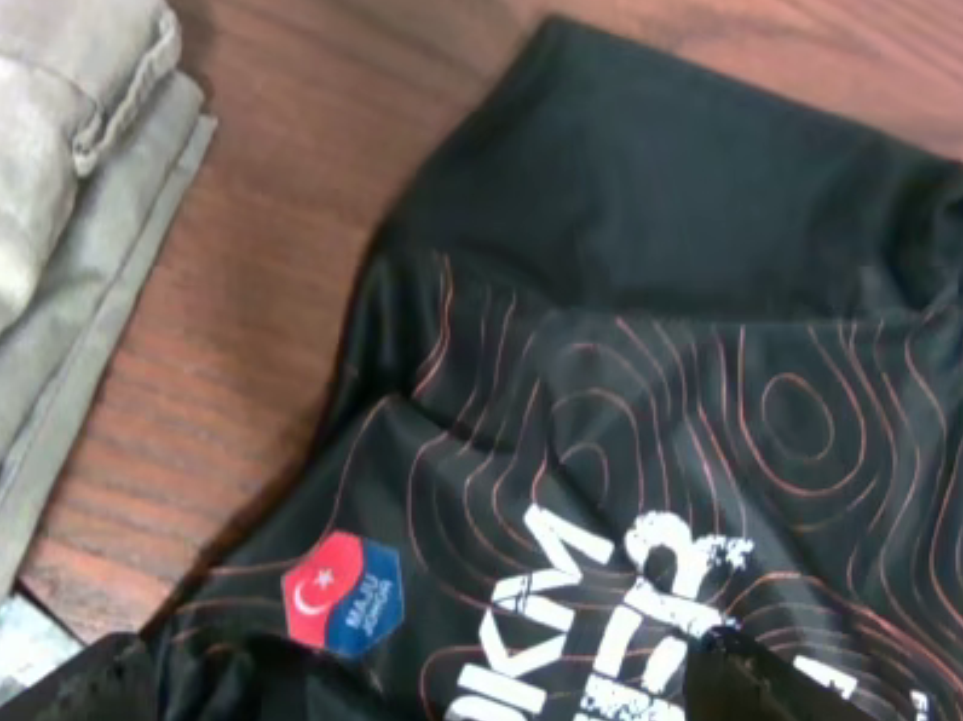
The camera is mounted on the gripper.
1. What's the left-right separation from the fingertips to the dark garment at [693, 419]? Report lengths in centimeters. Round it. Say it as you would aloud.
Right ten centimetres.
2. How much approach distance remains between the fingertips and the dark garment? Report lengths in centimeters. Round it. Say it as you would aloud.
Nineteen centimetres.
